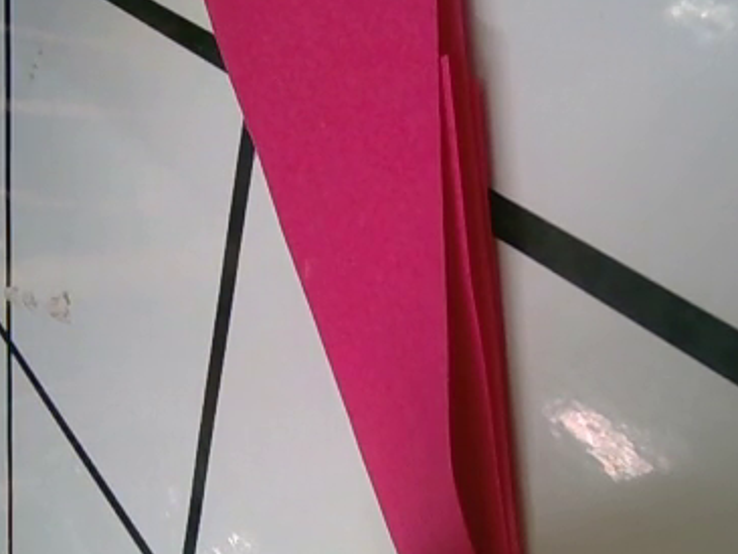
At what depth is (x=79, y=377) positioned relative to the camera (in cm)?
17.5

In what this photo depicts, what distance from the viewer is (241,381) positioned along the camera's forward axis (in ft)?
0.40

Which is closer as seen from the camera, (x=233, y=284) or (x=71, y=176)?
(x=233, y=284)

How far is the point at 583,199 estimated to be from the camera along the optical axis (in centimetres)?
7.0

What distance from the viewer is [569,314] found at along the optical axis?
0.239ft

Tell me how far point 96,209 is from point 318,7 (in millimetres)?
83

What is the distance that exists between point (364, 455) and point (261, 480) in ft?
0.10

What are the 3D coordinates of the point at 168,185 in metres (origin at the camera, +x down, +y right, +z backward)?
(-0.015, -0.032, -0.131)

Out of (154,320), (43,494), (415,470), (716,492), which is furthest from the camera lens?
(43,494)

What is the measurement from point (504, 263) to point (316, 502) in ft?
0.16

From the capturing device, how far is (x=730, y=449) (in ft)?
0.20

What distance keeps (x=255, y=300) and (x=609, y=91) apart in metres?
0.06

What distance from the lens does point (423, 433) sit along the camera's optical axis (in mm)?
85

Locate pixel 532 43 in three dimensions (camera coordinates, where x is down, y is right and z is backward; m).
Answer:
(-0.021, 0.015, -0.073)

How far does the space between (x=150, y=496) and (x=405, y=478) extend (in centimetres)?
8.3

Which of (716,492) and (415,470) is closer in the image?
(716,492)

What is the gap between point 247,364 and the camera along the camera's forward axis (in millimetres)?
119

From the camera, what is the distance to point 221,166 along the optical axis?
0.387 feet

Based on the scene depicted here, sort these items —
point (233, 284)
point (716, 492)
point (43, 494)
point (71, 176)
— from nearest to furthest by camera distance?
point (716, 492) < point (233, 284) < point (71, 176) < point (43, 494)

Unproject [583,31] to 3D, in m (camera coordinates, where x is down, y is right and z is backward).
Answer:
(-0.021, 0.018, -0.069)

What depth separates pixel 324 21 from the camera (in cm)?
8.8

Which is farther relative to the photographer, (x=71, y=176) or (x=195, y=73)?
(x=71, y=176)
